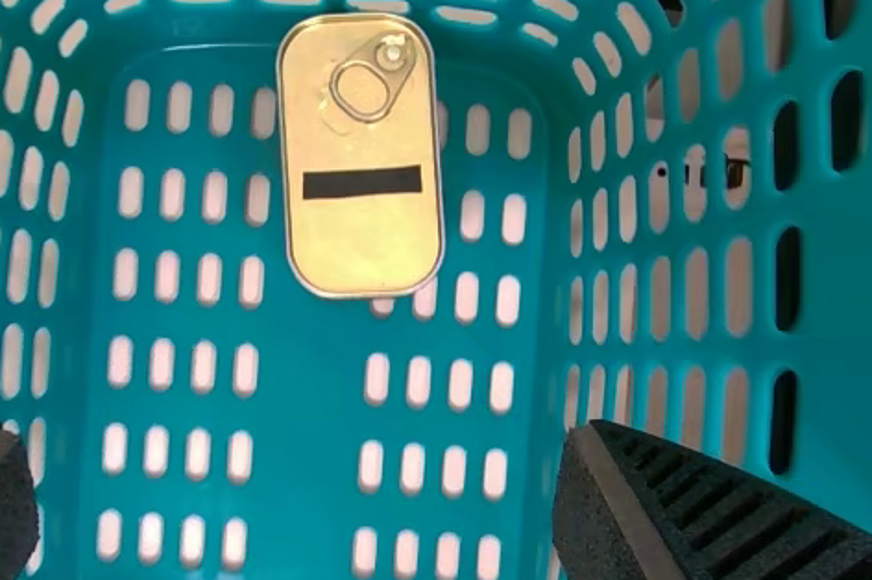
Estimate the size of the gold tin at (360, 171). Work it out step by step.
True size ~ 10.1 cm
Edge pixels: (352, 15), (367, 296)
Size in pixels = sqrt((367 - 352)**2 + (296 - 15)**2) = 281 px
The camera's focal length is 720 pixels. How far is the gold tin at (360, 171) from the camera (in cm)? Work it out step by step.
Distance from the camera = focal length * true size / size in pixels = 720 * 10.1 / 281 = 25.9 cm
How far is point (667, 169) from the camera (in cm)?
22.4
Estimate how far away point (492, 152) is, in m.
0.31
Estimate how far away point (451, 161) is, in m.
0.31
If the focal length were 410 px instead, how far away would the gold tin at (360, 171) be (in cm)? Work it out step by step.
Distance from the camera = focal length * true size / size in pixels = 410 * 10.1 / 281 = 14.7 cm
